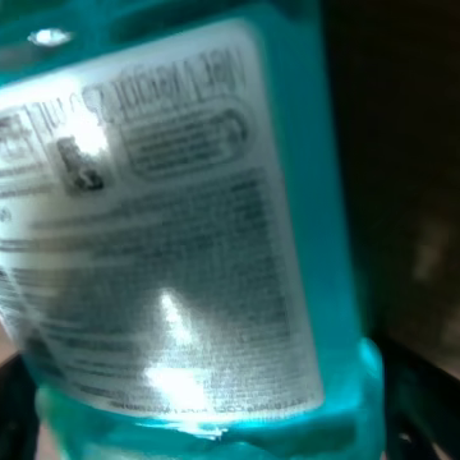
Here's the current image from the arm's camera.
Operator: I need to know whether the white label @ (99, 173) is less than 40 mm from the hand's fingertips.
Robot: no
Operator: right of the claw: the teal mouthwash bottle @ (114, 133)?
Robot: no
